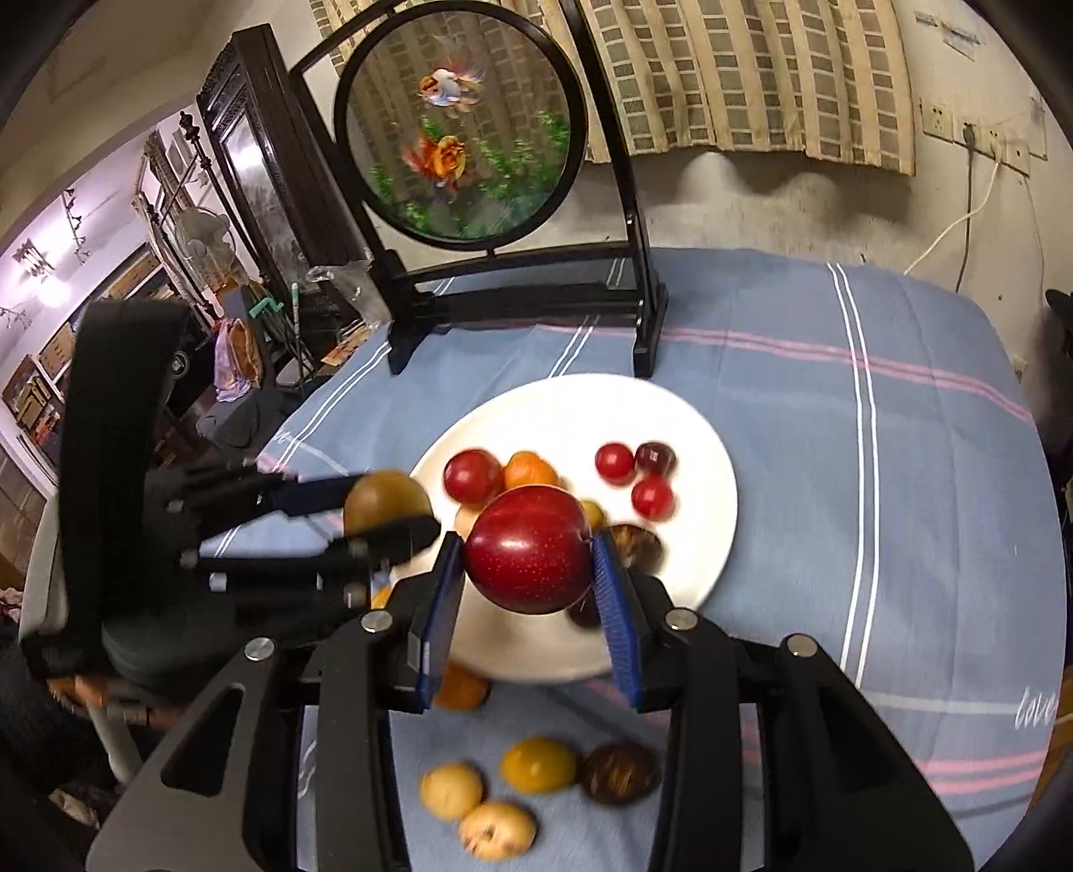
Tell me how wide the red apple at (527, 546) is.
Answer:
about 34 millimeters
What's the z-distance of the red apple at (527, 546) from the camera?
Answer:
about 104 millimeters
Depth estimate for the white plate at (560, 419), please.
Answer:
about 361 millimeters
The yellow fruit at (538, 764) or the small orange fruit at (527, 467), farther from camera?
Answer:
the small orange fruit
